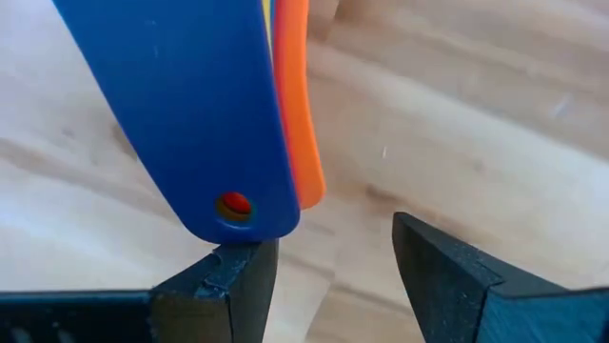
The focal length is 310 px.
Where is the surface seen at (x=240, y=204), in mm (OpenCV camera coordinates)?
(-17, 8, 74)

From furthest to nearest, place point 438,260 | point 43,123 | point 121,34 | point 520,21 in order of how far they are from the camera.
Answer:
point 43,123, point 520,21, point 438,260, point 121,34

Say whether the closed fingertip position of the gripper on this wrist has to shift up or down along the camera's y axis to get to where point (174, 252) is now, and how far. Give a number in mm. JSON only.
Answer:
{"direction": "down", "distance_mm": 20}

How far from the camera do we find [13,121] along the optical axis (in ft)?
0.45

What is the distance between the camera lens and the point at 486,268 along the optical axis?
6.7 cm

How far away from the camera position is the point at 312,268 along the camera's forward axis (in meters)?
0.14

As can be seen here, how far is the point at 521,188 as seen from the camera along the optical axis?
125 mm

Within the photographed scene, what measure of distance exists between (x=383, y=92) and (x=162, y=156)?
86 mm

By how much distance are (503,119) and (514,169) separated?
0.02 m

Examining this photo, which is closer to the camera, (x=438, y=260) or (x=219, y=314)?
(x=219, y=314)

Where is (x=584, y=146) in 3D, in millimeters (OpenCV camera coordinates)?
(106, -10, 119)

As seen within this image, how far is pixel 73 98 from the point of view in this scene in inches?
5.21

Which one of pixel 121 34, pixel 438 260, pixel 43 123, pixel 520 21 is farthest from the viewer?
pixel 43 123

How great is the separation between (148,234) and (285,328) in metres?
0.08

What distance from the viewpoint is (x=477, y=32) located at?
0.11 metres

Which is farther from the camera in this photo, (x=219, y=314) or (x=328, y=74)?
(x=328, y=74)

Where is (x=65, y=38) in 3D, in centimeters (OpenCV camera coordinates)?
(-10.1, -5.5, 12.6)

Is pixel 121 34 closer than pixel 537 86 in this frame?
Yes

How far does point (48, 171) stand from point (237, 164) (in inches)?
5.23

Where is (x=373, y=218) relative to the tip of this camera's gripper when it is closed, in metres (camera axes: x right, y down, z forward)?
(0.017, 0.001, 0.025)

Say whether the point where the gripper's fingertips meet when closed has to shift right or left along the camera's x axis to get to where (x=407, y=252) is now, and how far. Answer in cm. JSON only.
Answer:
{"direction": "right", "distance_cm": 1.9}

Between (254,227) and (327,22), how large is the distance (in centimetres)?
8.2

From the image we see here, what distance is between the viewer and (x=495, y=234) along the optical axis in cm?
13.1

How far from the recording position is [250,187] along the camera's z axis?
69mm

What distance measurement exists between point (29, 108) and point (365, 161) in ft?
0.49

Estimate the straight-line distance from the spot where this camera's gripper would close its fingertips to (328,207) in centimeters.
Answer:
2.6

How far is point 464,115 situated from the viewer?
0.392ft
